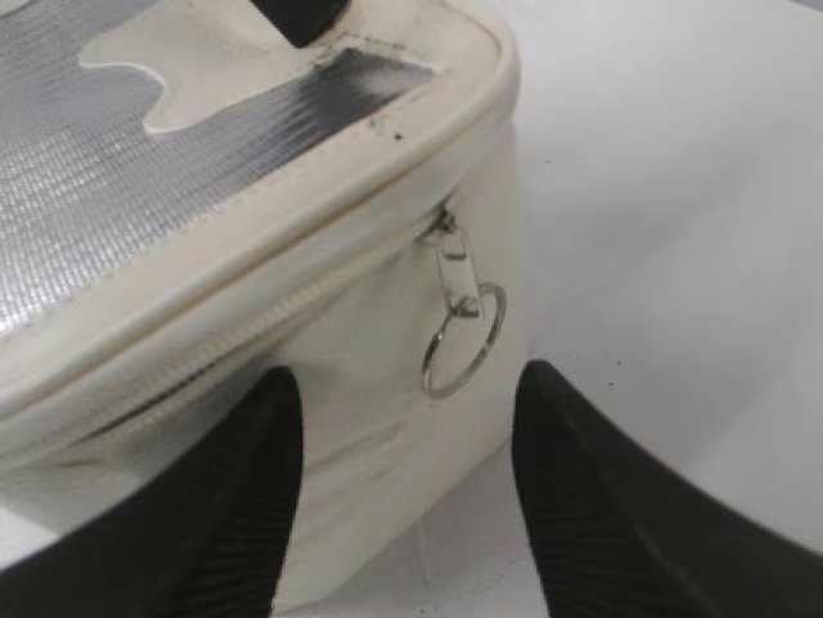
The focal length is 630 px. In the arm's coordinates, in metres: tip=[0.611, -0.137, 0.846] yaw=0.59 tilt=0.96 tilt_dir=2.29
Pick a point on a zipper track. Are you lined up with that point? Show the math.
Zipper track: at (259, 323)
Spot straight below the gripper: (460, 518)
Error right in the picture ~ -0.020 m
Error up in the picture ~ 0.008 m
Picture right, in the arm's axes = (cos(yaw), sin(yaw)) = (cos(0.59), sin(0.59)) = (0.831, 0.556)
Picture up, in the arm's axes = (-sin(yaw), cos(yaw)) = (-0.556, 0.831)
Move = error right * picture right + error up * picture up = -0.020 * (0.831, 0.556) + 0.008 * (-0.556, 0.831) = (-0.021, -0.004) m
Target = tip + move = (0.611, -0.137) + (-0.021, -0.004) = (0.590, -0.141) m
Distance to move = sqrt((-0.021)**2 + (-0.004)**2) = 0.021 m
Lined up (within 0.02 m)? 0.021 >= 0.02, so no
